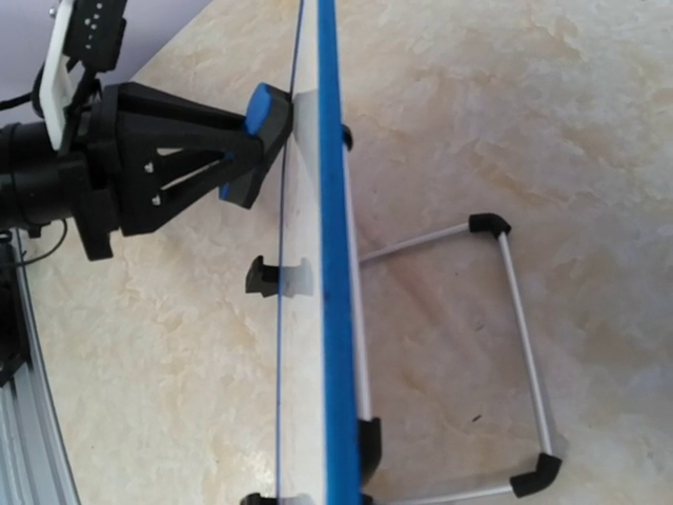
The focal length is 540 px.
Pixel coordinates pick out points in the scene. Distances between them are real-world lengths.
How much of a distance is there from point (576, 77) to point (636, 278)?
0.15 meters

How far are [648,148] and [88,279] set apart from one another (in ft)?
1.54

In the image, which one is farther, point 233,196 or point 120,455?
point 120,455

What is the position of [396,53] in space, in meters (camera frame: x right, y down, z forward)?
(0.054, -0.164, 0.422)

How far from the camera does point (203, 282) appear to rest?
1.325 ft

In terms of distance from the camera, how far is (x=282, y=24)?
52.9cm

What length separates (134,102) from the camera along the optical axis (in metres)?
0.28

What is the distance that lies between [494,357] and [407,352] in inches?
1.97

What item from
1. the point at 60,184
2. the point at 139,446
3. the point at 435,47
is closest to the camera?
the point at 60,184

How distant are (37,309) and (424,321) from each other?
40.8 centimetres

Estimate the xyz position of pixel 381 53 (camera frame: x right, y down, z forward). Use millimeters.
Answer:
(42, -167, 431)

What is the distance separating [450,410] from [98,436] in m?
0.27

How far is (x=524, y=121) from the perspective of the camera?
0.33 meters

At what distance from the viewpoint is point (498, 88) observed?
0.35 meters

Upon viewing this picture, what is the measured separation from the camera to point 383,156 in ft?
1.24

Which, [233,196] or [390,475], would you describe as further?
[233,196]

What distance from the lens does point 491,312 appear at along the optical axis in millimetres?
285

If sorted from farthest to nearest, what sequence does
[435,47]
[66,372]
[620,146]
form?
[66,372] → [435,47] → [620,146]

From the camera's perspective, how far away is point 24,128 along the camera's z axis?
10.64 inches

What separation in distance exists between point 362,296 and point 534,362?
11.3 cm

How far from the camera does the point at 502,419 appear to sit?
0.26 metres

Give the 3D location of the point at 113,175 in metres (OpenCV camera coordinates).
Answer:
(-0.111, -0.040, 0.260)
